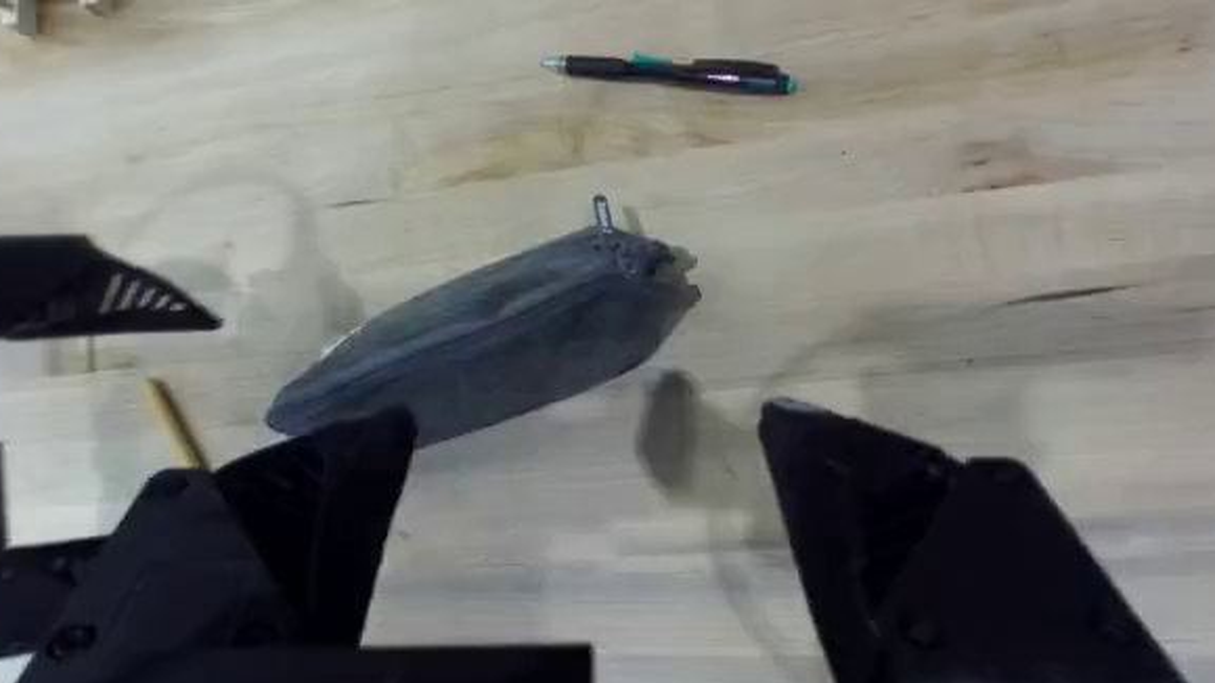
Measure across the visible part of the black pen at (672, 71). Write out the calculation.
True span ≈ 14.4 cm
Endpoints: (543, 63), (794, 80)
Apparent span = √((794 − 543)² + (80 − 63)²) = 252 px
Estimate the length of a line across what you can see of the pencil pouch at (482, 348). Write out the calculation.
True span ≈ 8.1 cm
Endpoints: (447, 283), (517, 414)
Apparent span = √((517 − 447)² + (414 − 283)²) = 149 px
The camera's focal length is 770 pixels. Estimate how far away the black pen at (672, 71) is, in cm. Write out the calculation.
Depth = focal length × true span ÷ apparent span = 770 × 14.4 ÷ 252 = 44.0 cm
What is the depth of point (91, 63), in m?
0.545
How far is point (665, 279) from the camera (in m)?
0.385
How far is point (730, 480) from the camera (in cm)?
42.1
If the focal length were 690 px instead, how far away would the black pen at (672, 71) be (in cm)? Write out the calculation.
Depth = focal length × true span ÷ apparent span = 690 × 14.4 ÷ 252 = 39.4 cm
